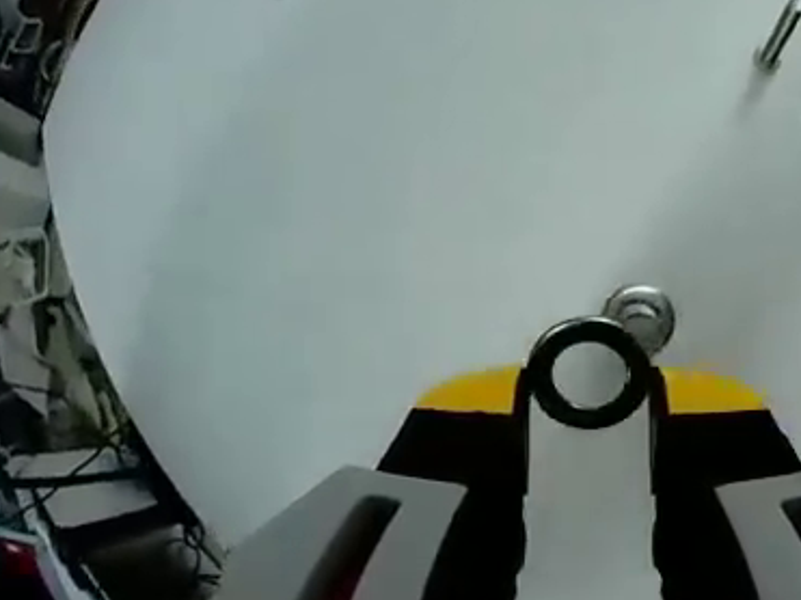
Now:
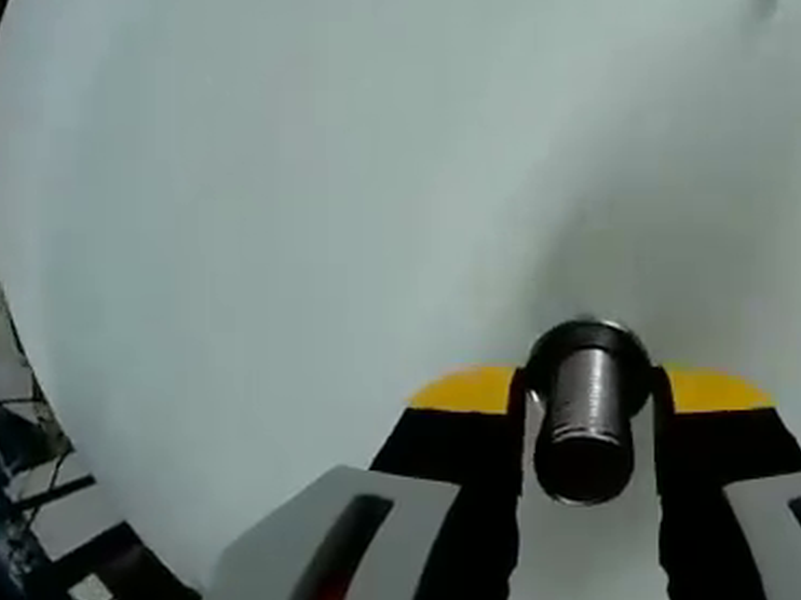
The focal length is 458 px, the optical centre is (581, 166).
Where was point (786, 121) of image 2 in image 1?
[758, 180]
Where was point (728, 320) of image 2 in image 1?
[722, 303]
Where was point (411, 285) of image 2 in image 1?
[521, 279]
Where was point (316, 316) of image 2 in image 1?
[447, 301]
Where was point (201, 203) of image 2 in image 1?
[352, 223]
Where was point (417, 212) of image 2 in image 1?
[529, 233]
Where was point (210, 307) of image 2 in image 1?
[350, 299]
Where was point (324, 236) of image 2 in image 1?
[460, 247]
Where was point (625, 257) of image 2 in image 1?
[657, 262]
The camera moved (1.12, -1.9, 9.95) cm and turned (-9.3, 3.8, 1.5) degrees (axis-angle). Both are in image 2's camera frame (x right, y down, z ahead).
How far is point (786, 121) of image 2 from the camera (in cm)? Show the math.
Match in image 1: (758, 180)
Lens distortion: too large to triangulate
Depth ≈ 14.7 cm
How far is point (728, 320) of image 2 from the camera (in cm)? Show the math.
Match in image 1: (722, 303)
Lens distortion: too large to triangulate
Depth ≈ 14.2 cm
